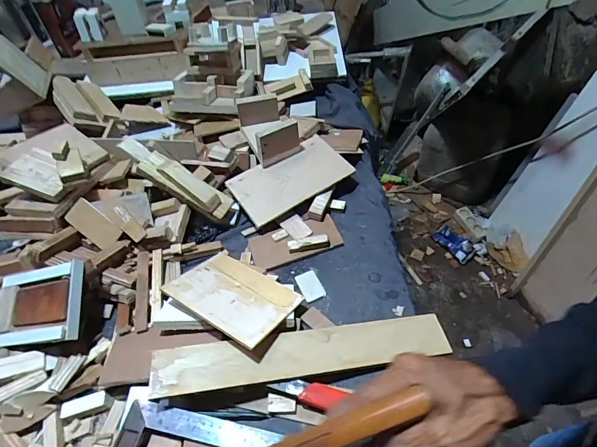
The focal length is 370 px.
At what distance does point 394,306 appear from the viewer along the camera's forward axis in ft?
1.79

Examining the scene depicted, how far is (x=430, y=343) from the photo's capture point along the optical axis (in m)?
0.50

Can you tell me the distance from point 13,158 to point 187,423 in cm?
53.1

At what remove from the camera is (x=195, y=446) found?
43.5 cm

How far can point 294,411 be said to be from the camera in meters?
0.46

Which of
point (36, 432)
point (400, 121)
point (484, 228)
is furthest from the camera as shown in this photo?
point (400, 121)

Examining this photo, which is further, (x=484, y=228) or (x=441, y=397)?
(x=484, y=228)

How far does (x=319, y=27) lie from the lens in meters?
0.98

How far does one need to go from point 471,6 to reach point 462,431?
1.11m

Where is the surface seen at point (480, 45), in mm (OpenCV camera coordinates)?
(673, -657, 1363)

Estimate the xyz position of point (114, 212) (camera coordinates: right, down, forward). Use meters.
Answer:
(-0.303, -0.018, 0.609)

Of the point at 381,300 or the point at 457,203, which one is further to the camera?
the point at 457,203

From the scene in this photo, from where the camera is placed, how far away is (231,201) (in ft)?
2.16

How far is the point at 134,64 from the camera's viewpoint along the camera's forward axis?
0.92m

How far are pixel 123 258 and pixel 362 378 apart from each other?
1.426ft

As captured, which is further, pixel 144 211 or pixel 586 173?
pixel 586 173

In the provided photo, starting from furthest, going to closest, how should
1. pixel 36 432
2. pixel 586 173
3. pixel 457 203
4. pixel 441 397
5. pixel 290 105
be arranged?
pixel 457 203 > pixel 586 173 > pixel 290 105 > pixel 36 432 > pixel 441 397

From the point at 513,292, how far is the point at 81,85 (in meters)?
1.46

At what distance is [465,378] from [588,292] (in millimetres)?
1101

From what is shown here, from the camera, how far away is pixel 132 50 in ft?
2.97

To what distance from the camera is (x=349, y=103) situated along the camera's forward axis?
2.955 feet

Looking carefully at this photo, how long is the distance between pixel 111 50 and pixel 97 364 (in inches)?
29.76

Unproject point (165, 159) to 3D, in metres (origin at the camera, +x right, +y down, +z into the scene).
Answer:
(-0.234, -0.112, 0.648)
